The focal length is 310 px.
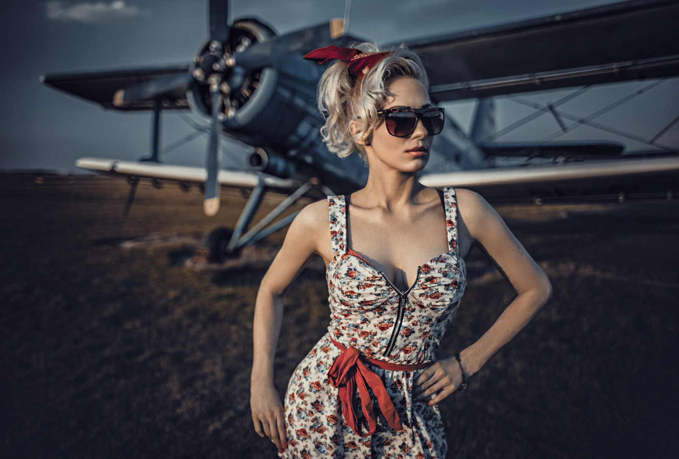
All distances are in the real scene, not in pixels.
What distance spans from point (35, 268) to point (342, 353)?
267 inches

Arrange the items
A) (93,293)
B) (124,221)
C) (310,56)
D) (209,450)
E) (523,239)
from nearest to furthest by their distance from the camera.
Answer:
(310,56) < (209,450) < (93,293) < (523,239) < (124,221)

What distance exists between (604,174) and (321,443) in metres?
4.34

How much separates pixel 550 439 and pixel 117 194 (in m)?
32.1

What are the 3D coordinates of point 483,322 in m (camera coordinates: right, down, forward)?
(1.56, 1.01, 3.37)

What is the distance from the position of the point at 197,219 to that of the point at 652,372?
1315 centimetres

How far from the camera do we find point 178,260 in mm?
5762

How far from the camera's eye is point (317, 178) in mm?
4406

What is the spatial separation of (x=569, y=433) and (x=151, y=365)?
307cm

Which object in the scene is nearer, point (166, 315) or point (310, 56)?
point (310, 56)

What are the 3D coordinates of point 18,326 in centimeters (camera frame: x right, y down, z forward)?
(-333, 101, 324)

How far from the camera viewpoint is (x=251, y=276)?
4.93 meters

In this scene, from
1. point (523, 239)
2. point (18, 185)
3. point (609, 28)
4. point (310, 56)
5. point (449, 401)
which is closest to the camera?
point (310, 56)

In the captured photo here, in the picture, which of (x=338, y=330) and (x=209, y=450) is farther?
(x=209, y=450)

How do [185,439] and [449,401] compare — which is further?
[449,401]

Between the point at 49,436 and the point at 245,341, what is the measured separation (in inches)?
56.0

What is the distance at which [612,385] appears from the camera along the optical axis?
2285 mm

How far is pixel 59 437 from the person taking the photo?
1.86m

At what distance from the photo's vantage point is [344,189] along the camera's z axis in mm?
4664

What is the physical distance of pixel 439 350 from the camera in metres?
2.84

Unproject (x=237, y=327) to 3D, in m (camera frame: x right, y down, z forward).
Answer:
(-1.07, 1.02, 3.27)

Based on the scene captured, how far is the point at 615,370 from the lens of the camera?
246 centimetres

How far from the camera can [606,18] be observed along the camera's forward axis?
3248 millimetres
